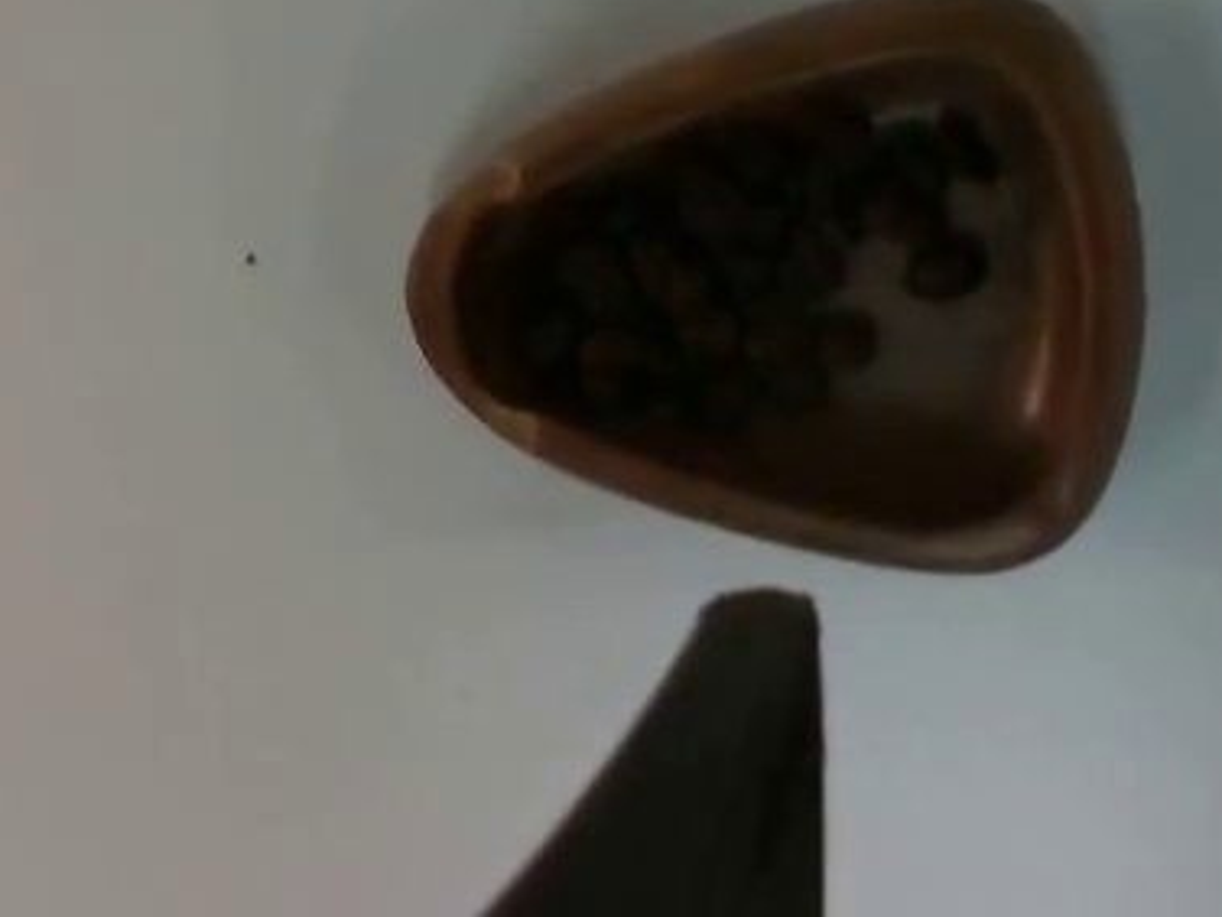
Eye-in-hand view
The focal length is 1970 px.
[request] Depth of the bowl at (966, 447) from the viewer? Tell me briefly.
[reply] The range from the camera to the bowl at (966, 447) is 271 mm.
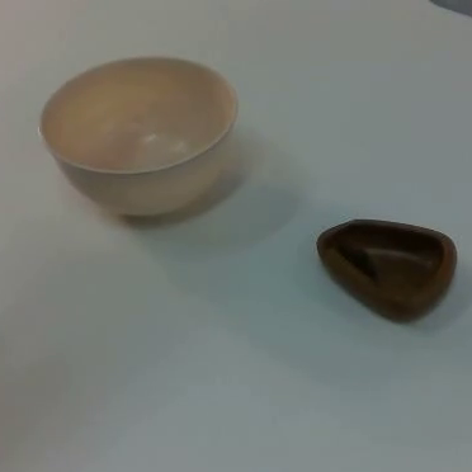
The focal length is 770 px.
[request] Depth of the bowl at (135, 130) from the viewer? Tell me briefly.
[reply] The range from the camera to the bowl at (135, 130) is 635 mm.
